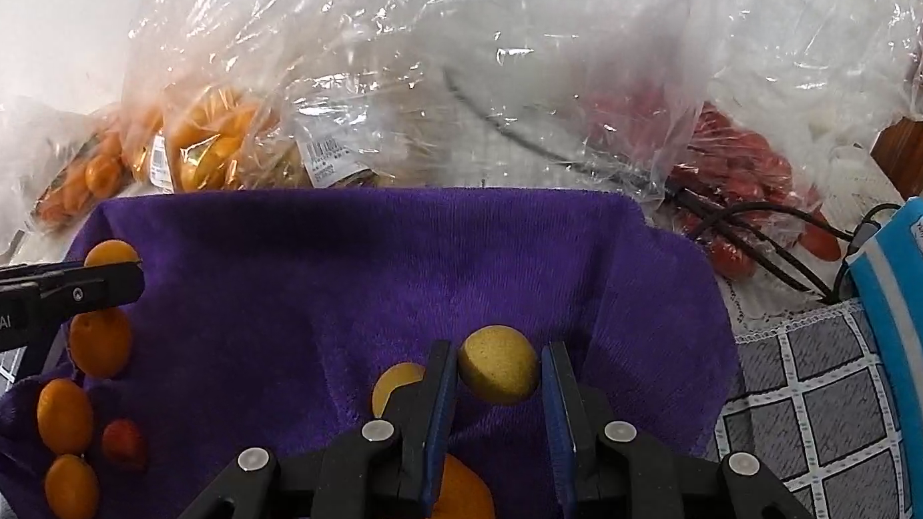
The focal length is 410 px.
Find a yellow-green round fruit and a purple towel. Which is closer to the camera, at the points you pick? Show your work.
Yellow-green round fruit: at (496, 359), depth ≈ 11.3 cm
Purple towel: at (270, 317), depth ≈ 16.3 cm
Compare the depths: 11.3 < 16.3
Closer: yellow-green round fruit
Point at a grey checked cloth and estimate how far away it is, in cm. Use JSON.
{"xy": [811, 407], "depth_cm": 12.3}
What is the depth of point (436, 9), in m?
0.131
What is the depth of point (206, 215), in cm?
17.3
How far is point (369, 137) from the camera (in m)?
0.178
